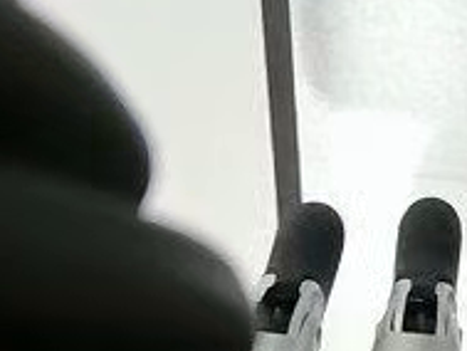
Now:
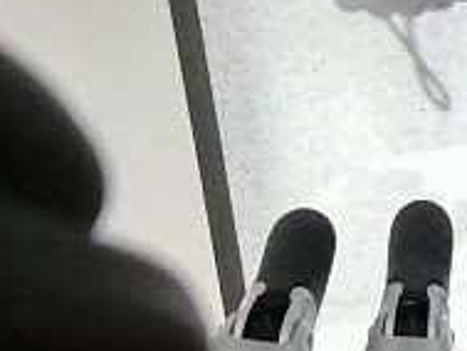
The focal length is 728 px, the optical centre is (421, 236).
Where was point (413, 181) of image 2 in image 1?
out of view
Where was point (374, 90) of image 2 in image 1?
out of view
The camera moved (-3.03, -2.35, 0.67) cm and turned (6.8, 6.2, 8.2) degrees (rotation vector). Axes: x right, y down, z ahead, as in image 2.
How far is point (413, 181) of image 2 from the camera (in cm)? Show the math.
Match in image 1: out of view, so can't triangulate
Depth by eye ≈ 54.4 cm
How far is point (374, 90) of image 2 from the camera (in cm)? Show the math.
Match in image 1: out of view, so can't triangulate
Depth by eye ≈ 53.3 cm
